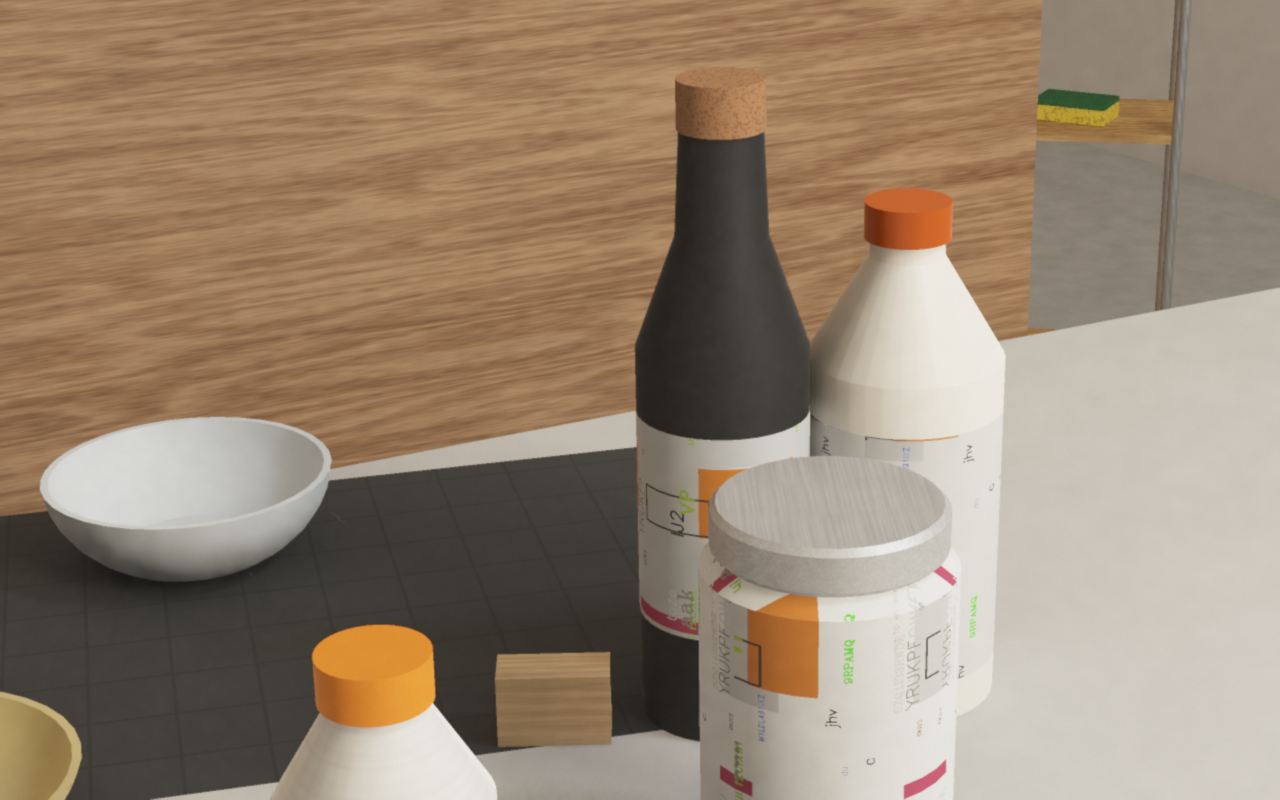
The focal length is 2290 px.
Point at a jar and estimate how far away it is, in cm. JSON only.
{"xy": [828, 634], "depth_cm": 63.9}
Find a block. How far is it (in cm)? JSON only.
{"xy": [553, 699], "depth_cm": 79.9}
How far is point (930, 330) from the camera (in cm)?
77.2
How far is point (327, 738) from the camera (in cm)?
57.0
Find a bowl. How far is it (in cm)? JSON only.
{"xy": [187, 492], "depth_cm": 99.3}
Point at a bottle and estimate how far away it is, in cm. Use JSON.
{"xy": [709, 370], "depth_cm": 75.5}
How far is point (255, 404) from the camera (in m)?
1.403
